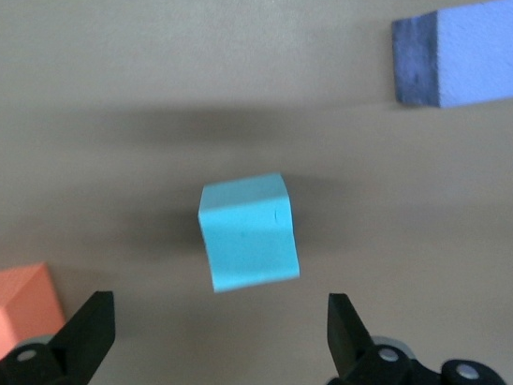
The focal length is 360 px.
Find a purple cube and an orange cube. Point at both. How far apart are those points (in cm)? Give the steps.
Purple cube: pixel (463, 50), depth ≈ 21.8 cm
Orange cube: pixel (1, 308), depth ≈ 24.7 cm
Difference in the image plane ≈ 34.4 cm
Depth difference = 24.7 - 21.8 = 2.9 cm
Straight-line distance = √(difference in the image plane² + depth difference²) = √(34.4² + 2.9²) = 34.5 cm
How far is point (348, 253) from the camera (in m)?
0.32
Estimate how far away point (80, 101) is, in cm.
27.1
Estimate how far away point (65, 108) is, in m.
0.27
